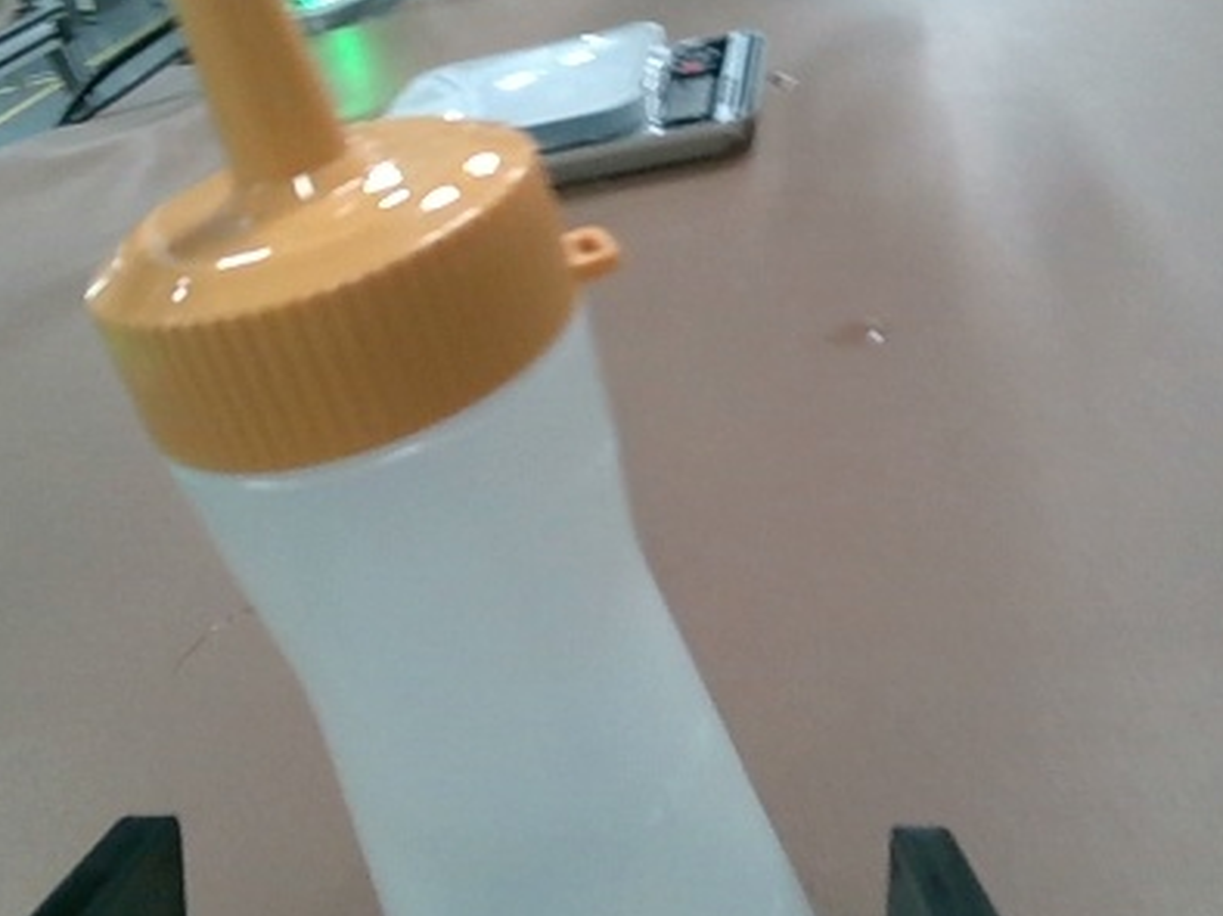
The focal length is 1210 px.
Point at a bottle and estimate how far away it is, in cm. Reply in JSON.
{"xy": [346, 327], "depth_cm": 11.4}
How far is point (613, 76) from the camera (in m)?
0.610
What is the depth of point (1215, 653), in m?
0.251
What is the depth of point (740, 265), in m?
0.466
